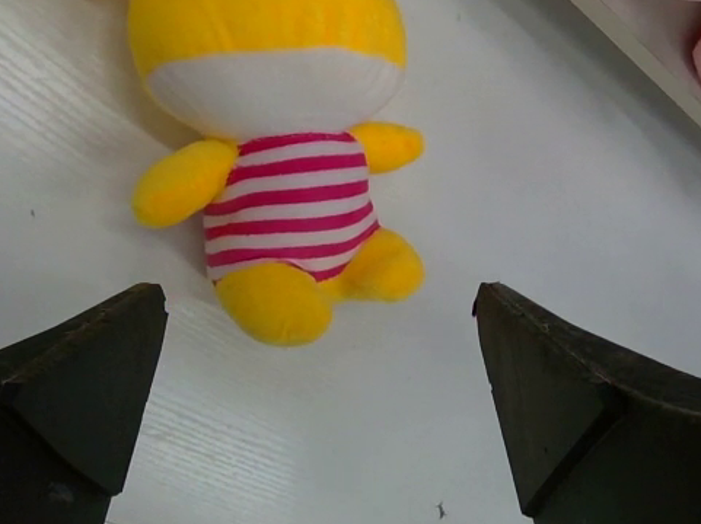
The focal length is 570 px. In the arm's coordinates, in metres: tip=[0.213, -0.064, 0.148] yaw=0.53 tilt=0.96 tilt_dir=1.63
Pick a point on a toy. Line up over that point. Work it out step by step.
Toy: at (268, 37)
Spot straight below the gripper: (169, 251)
Error right in the picture ~ 0.015 m
Error up in the picture ~ 0.084 m
Picture right, in the arm's axes = (cos(yaw), sin(yaw)) = (cos(0.53), sin(0.53)) = (0.863, 0.506)
Picture up, in the arm's axes = (-sin(yaw), cos(yaw)) = (-0.506, 0.863)
Move = error right * picture right + error up * picture up = 0.015 * (0.863, 0.506) + 0.084 * (-0.506, 0.863) = (-0.030, 0.080) m
Goal = tip + move = (0.213, -0.064) + (-0.030, 0.080) = (0.183, 0.016) m
Length of the move = sqrt((-0.030)**2 + 0.080**2) = 0.085 m
Lined up to begin with (within 0.02 m)? 0.085 >= 0.02, so no
